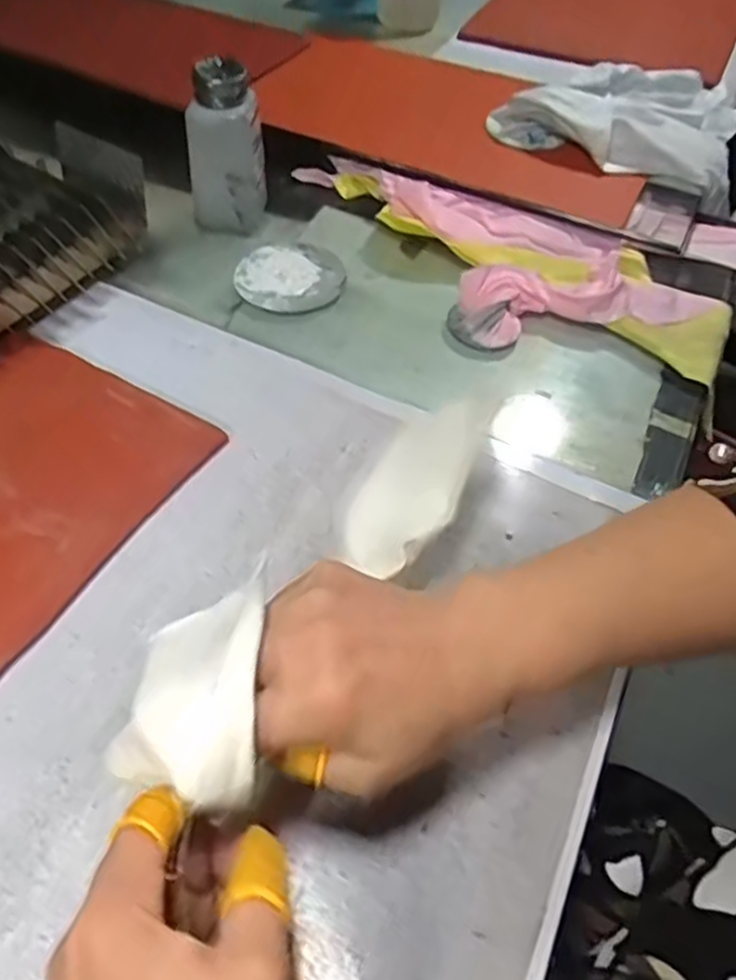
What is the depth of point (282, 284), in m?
0.57
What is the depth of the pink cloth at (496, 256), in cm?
56.9
